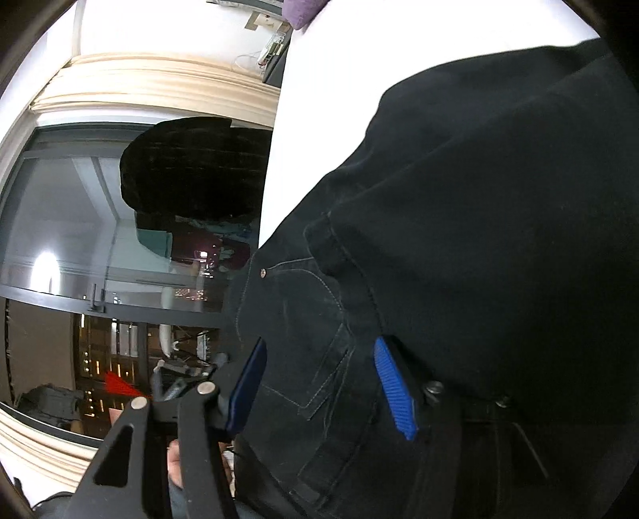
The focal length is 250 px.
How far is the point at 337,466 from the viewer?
0.123m

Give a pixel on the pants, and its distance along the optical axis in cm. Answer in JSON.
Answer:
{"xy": [459, 240], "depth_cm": 9.4}

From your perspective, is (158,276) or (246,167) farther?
(158,276)

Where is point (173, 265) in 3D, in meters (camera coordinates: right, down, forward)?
(-1.405, -0.107, 2.106)

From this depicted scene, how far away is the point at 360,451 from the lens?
0.118m

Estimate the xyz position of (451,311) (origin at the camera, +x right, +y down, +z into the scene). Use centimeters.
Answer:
(5.9, 1.5, 9.5)

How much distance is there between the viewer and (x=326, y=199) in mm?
187

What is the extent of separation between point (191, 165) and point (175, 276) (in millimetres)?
1525

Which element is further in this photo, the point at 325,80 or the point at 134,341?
the point at 134,341

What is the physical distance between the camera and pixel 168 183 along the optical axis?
36.24 inches

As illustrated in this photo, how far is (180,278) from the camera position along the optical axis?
2107 millimetres

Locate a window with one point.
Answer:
(80, 240)

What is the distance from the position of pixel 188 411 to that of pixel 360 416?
10.3 cm

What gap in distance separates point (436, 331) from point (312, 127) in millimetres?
287

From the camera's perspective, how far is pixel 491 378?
7.5 cm

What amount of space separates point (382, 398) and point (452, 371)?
0.049 metres

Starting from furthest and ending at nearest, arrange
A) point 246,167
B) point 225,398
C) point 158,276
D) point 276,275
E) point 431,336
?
point 158,276
point 246,167
point 276,275
point 431,336
point 225,398

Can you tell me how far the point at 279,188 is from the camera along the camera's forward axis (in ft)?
1.142

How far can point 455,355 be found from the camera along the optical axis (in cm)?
9.1
